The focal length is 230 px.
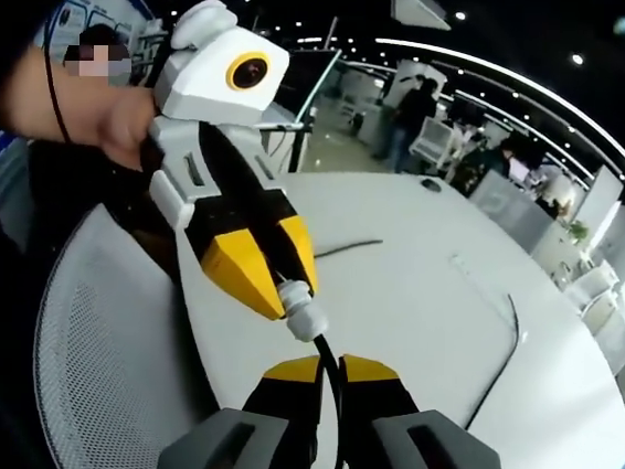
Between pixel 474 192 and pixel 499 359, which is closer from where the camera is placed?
pixel 499 359

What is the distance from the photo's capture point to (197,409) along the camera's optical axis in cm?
19.4

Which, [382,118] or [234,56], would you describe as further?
[382,118]

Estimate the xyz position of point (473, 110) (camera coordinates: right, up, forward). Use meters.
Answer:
(2.307, 1.847, 2.465)

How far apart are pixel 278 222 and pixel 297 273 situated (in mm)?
30

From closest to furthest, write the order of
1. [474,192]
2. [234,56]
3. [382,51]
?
[234,56] → [474,192] → [382,51]

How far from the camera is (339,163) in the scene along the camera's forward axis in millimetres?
3013

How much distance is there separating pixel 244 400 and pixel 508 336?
0.542 meters

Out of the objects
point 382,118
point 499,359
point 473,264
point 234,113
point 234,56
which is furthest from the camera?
point 382,118

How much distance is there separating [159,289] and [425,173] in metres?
3.133

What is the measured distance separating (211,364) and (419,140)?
10.276 feet

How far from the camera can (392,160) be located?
10.115 feet

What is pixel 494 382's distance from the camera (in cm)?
26.1

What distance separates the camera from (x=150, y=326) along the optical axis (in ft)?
0.783

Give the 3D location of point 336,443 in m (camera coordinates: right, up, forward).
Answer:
(0.024, -0.241, 0.189)

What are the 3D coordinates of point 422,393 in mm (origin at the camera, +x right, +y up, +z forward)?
(155, -227, 250)

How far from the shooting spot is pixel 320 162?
289.1 cm

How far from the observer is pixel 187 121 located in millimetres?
121

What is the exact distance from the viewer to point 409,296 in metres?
0.401

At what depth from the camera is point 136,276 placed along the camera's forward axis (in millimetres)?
253

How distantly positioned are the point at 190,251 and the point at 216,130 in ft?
0.957

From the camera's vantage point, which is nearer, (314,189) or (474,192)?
(314,189)

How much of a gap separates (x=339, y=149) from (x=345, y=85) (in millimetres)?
1933
